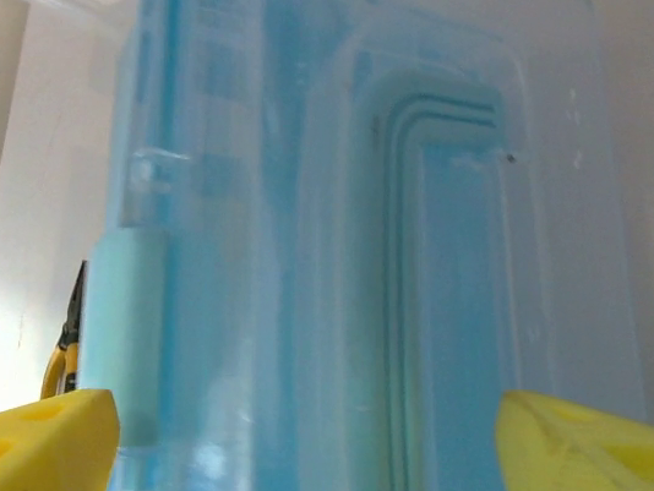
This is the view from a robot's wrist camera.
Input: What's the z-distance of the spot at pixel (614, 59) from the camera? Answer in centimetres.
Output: 20.0cm
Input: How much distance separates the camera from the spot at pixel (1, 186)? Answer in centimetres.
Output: 68.2cm
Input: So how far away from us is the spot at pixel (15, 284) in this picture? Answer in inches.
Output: 23.4in
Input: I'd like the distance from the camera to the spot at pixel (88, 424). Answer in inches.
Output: 3.2in
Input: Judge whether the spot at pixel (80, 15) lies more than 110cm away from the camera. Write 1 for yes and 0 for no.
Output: 0
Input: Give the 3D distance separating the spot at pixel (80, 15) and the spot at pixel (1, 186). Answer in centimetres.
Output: 28.5cm
